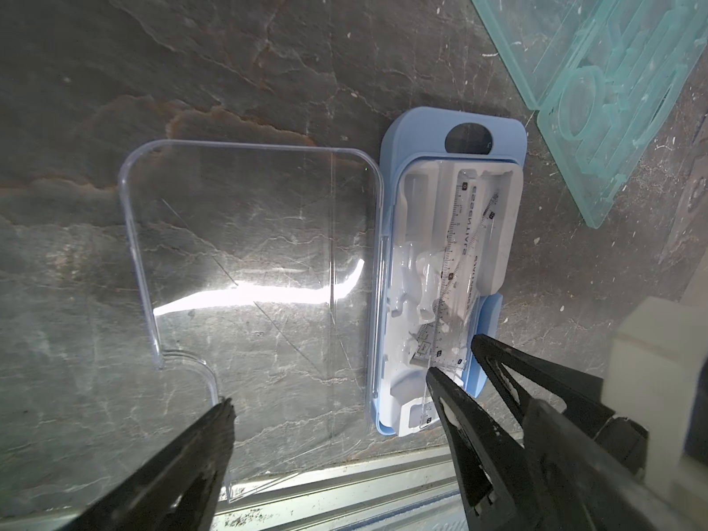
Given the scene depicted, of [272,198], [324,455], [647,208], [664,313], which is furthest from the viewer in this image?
[647,208]

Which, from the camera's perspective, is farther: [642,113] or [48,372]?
[642,113]

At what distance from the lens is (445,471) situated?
11.51 inches

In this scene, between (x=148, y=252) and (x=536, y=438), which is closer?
(x=536, y=438)

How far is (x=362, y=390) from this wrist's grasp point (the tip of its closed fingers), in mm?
112

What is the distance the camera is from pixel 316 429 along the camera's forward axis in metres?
0.197

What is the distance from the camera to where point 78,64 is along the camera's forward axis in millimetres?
99

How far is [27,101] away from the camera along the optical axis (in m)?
0.097

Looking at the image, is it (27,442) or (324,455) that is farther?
(324,455)

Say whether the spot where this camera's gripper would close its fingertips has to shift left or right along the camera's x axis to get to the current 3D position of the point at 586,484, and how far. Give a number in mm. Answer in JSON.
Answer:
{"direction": "right", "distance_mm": 44}

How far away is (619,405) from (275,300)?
142mm

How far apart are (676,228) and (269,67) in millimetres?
573

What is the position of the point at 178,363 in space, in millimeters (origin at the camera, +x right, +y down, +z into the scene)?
(-79, 41, 144)

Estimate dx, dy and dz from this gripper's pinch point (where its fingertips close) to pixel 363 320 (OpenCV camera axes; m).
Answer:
(-0.002, -0.016, 0.087)

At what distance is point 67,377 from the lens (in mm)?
128

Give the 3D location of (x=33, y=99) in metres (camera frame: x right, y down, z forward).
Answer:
(-0.097, -0.048, 0.098)

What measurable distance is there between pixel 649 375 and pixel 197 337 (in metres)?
0.169

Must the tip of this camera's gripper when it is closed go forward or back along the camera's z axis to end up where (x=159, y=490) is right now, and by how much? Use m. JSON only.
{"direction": "back", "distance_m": 0.027}

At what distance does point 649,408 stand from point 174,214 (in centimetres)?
17.4

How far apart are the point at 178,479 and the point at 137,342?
0.256 feet

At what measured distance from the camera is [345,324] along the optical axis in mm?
179

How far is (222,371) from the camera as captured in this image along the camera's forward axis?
6.11 inches

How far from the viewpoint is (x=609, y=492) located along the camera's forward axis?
58 millimetres

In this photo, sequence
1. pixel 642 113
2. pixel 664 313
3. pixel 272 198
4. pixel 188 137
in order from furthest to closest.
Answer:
1. pixel 642 113
2. pixel 272 198
3. pixel 188 137
4. pixel 664 313

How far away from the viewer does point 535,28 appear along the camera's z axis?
167mm

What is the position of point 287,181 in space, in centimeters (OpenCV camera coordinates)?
(-3.0, -3.6, 13.7)
